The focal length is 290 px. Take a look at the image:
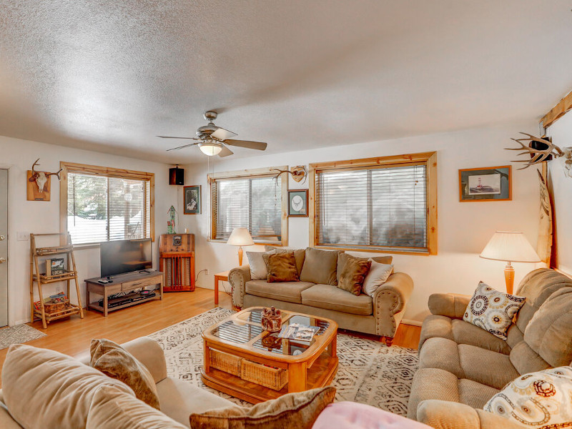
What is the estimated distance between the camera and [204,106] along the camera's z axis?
8.92ft

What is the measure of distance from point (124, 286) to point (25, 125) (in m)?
2.42

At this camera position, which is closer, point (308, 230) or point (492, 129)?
point (492, 129)

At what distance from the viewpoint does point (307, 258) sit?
418cm

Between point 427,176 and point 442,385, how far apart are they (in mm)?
2814

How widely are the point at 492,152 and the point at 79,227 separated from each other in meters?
5.83

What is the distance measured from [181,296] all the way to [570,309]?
5020 millimetres

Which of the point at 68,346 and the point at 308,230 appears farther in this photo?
the point at 308,230

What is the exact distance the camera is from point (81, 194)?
4.55 metres

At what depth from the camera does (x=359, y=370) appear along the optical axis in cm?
266

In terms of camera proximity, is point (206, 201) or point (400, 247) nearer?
point (400, 247)

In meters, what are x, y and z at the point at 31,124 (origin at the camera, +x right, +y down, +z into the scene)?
(-2.83, -1.00, 3.22)

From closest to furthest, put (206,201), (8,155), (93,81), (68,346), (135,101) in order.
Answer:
1. (93,81)
2. (135,101)
3. (68,346)
4. (8,155)
5. (206,201)

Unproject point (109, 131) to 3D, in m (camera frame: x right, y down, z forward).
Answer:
(-2.14, -1.01, 3.50)

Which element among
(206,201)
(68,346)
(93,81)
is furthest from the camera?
(206,201)

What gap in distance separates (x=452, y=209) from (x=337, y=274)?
1.67 meters

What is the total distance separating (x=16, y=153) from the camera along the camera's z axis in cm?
381

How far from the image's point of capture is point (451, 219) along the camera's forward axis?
366 cm

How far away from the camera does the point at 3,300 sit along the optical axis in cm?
372

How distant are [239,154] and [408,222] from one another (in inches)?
114

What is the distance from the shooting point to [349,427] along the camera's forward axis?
0.73m

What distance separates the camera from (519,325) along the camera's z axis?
2.17 meters

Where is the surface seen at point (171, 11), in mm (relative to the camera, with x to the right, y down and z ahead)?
(-573, -1015, 1446)
